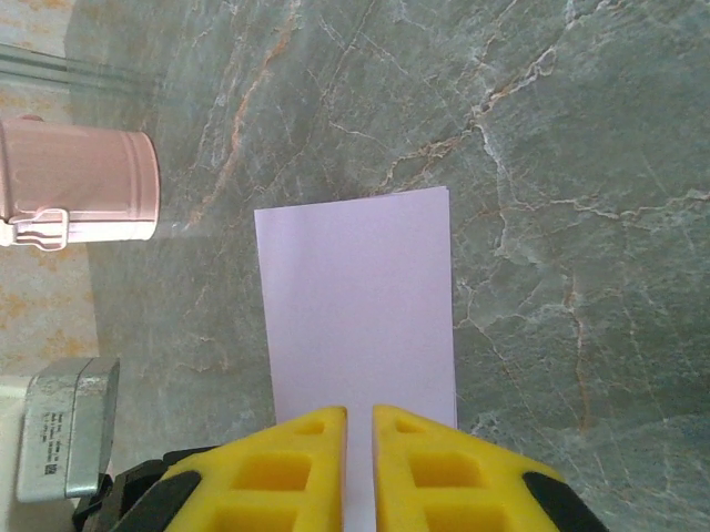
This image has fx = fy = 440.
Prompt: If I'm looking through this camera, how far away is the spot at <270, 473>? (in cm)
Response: It's roughly 7.2cm from the lens.

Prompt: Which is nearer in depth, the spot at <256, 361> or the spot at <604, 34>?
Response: the spot at <604, 34>

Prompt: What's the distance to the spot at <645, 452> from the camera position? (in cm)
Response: 10.3cm, roughly.

